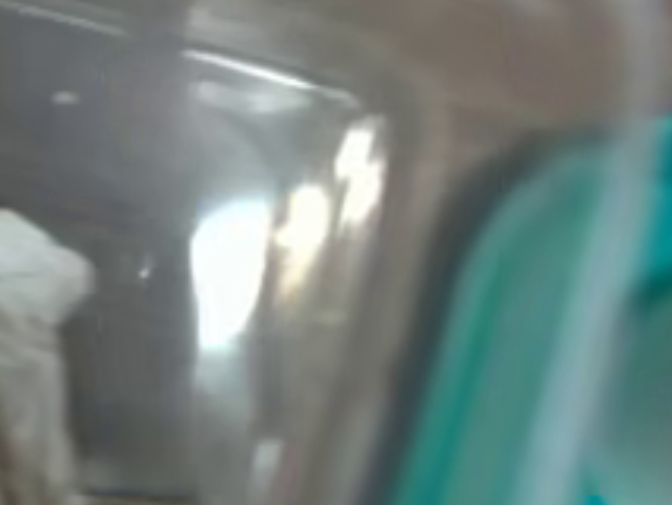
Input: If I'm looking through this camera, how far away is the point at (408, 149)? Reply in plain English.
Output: The depth is 24.4cm.
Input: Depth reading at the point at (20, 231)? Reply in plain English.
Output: Roughly 19.5cm.
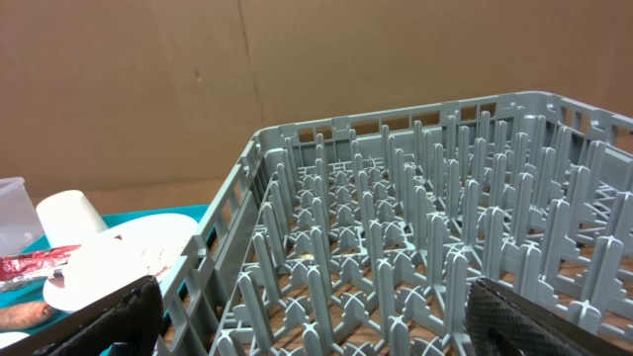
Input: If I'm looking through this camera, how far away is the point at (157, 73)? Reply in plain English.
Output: The depth is 58.3cm.
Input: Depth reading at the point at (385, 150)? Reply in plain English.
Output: Roughly 56.6cm.
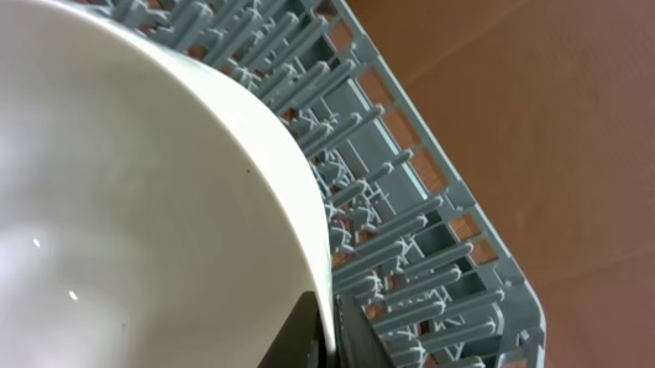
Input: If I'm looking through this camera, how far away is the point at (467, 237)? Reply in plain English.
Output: The depth is 42.6cm.
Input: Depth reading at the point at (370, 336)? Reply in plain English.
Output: Roughly 7.2cm.
